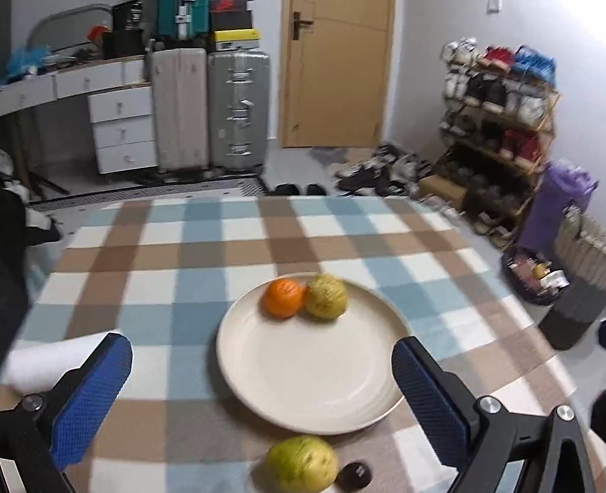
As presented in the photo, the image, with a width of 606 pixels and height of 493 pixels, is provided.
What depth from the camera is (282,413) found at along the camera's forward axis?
0.890 feet

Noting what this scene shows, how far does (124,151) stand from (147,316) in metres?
1.734

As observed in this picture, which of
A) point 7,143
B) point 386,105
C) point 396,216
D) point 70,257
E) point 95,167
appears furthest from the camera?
point 386,105

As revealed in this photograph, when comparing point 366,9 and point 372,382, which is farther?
point 366,9

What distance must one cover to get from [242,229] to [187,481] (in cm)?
43.4

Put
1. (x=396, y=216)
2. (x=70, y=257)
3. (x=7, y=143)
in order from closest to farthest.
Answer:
(x=70, y=257)
(x=396, y=216)
(x=7, y=143)

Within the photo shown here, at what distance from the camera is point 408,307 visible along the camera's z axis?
17.29 inches

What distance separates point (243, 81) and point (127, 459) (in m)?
1.871

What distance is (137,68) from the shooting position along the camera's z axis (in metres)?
1.418

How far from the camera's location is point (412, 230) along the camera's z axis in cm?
63.0

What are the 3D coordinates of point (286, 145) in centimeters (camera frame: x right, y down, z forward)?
(-12.8, -86.6, 258.7)

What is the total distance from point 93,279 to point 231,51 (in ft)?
5.543

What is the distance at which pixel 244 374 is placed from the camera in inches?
12.12

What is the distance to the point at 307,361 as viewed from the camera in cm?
34.3

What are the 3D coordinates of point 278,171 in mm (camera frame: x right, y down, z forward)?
(-163, -524, 2151)

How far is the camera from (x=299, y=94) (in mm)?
2347

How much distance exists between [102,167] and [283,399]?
2.001 meters

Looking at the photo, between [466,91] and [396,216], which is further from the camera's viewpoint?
[466,91]

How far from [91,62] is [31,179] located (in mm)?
905

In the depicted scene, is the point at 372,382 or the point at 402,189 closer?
the point at 372,382

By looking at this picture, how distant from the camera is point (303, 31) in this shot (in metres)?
2.040

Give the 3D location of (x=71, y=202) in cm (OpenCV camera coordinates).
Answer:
(-149.9, -29.6, 162.8)

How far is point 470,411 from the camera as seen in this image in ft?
0.219
